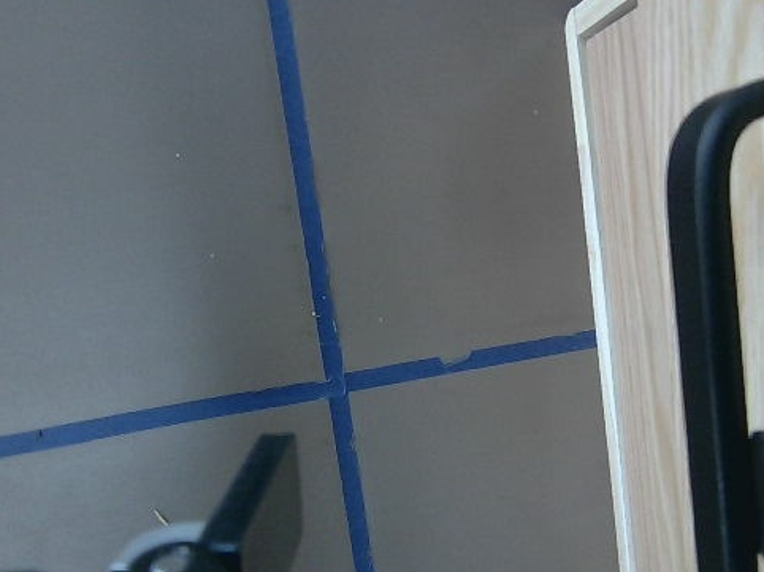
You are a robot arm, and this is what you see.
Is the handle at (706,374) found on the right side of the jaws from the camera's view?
yes

